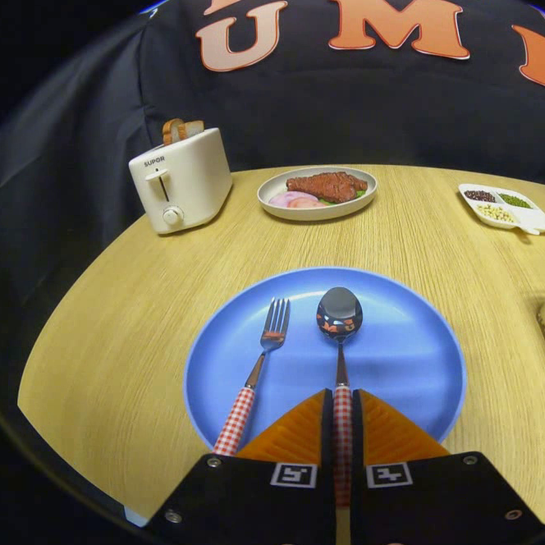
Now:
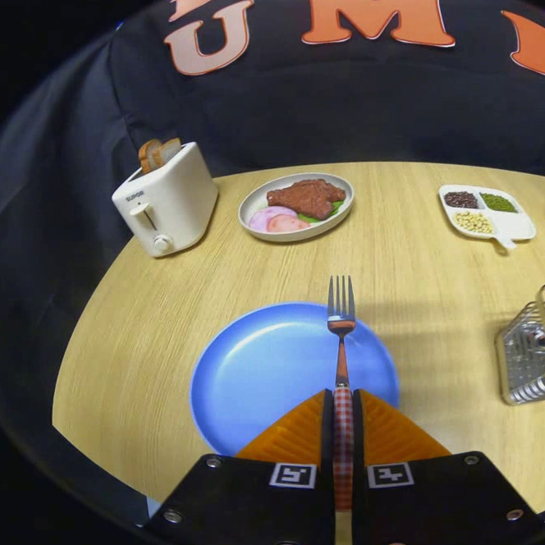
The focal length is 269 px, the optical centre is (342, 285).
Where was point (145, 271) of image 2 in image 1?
[148, 247]
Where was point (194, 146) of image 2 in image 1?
[216, 131]
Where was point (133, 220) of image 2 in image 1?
[146, 188]
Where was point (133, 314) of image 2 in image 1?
[127, 288]
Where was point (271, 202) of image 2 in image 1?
[291, 188]
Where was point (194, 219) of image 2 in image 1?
[210, 196]
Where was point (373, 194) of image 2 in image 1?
[393, 188]
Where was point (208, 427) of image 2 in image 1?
[202, 410]
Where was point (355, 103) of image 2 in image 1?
[375, 108]
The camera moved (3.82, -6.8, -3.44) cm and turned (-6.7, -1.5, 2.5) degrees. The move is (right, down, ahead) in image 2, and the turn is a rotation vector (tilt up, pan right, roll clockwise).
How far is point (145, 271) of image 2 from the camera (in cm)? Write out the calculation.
Match in image 1: (148, 247)
Lens distortion: too large to triangulate
Depth by eye ≈ 38.3 cm
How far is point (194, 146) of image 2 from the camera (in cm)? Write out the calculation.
Match in image 1: (216, 131)
Lens distortion: too large to triangulate
Depth by eye ≈ 38.3 cm
